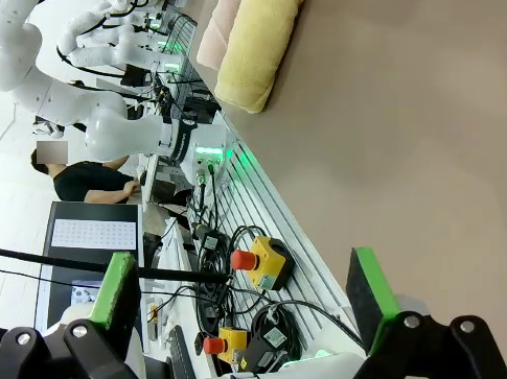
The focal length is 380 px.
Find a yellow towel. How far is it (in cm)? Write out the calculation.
Pixel: (263, 34)
Edge pixels: (233, 26), (288, 45)
Apparent span = √((288 − 233)² + (45 − 26)²) = 58 px
Actual span ≈ 8.1 cm
Depth = focal length × actual span ÷ apparent span = 380 × 8.1 ÷ 58 = 53.1 cm
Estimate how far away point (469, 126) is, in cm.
23.4
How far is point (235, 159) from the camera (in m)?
1.017
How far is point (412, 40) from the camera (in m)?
0.299
